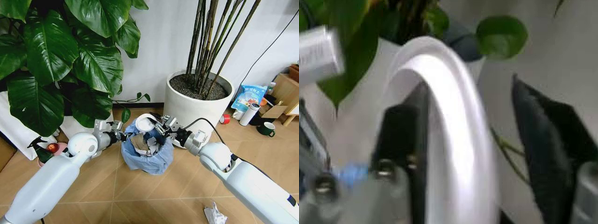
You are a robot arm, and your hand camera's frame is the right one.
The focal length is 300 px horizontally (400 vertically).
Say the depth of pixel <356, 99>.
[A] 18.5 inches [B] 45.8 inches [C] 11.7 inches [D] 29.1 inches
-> A
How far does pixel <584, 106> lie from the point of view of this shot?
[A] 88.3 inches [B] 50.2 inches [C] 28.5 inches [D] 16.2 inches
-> C
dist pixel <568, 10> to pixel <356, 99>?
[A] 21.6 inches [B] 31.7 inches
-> A
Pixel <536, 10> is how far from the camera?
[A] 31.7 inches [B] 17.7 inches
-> A
